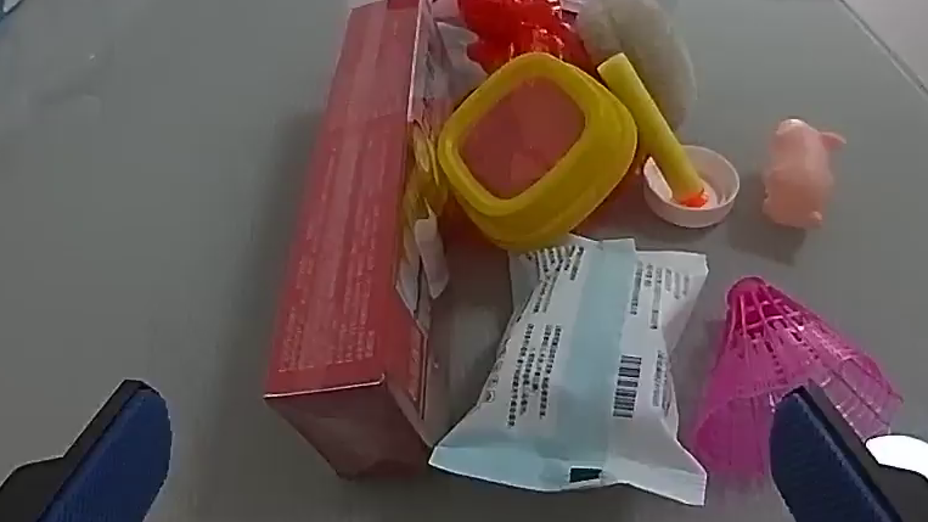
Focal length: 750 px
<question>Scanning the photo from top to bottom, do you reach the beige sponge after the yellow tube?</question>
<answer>no</answer>
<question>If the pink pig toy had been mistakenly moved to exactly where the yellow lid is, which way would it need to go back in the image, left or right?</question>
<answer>right</answer>
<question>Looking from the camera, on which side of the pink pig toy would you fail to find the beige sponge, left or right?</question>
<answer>right</answer>
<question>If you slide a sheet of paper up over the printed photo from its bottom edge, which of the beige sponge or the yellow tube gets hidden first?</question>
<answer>the yellow tube</answer>
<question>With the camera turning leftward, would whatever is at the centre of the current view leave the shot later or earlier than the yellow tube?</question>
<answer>later</answer>
